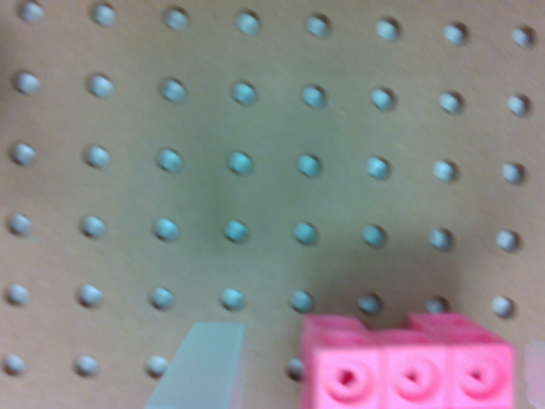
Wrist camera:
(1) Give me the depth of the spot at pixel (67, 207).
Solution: Roughly 0.185m from the viewpoint.
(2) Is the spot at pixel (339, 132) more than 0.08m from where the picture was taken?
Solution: yes
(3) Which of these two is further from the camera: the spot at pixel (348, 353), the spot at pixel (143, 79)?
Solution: The spot at pixel (143, 79) is the more distant one.
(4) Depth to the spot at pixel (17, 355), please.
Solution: Its depth is about 0.186m.
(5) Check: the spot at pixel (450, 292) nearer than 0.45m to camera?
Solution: yes
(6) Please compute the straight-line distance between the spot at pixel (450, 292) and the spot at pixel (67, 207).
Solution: Just about 0.142m.
